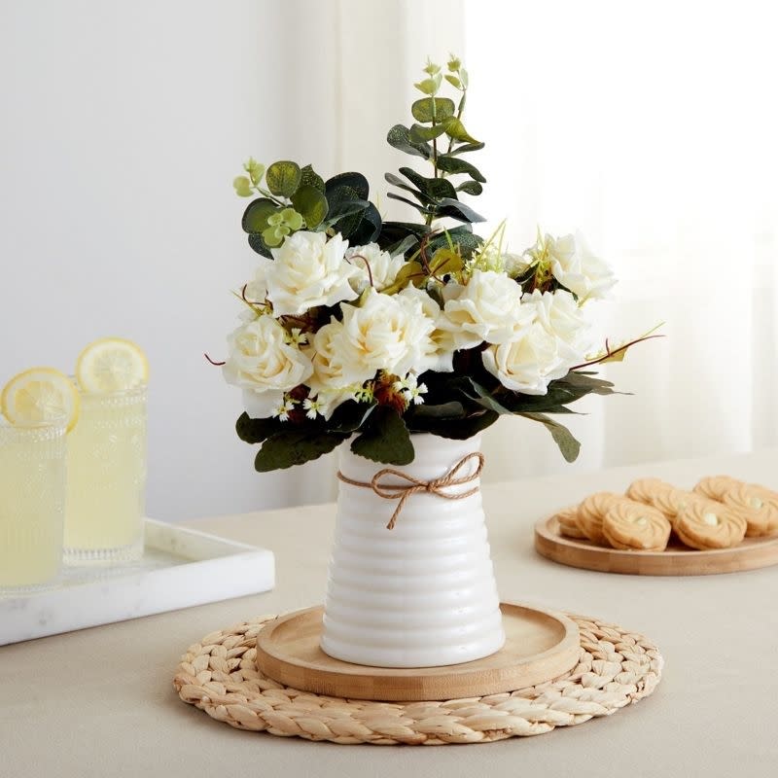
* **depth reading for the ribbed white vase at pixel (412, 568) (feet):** 4.1
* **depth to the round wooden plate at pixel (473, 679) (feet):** 4.0
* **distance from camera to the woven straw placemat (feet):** 3.8
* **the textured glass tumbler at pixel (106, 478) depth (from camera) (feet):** 5.1
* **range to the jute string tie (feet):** 4.1
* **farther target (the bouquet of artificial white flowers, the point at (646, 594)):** point at (646, 594)
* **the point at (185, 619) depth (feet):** 4.8
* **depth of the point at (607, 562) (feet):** 5.3
